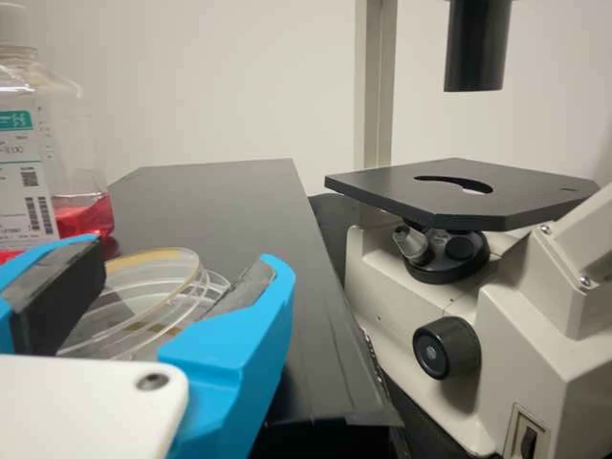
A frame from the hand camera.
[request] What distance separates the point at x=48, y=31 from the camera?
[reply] 35.2 in
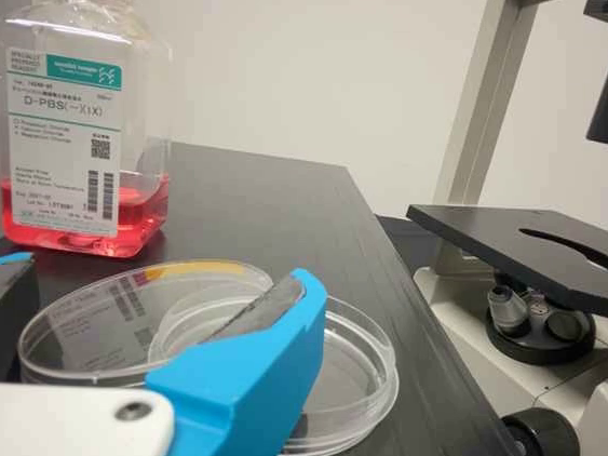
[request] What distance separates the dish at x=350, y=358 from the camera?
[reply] 7.5 in
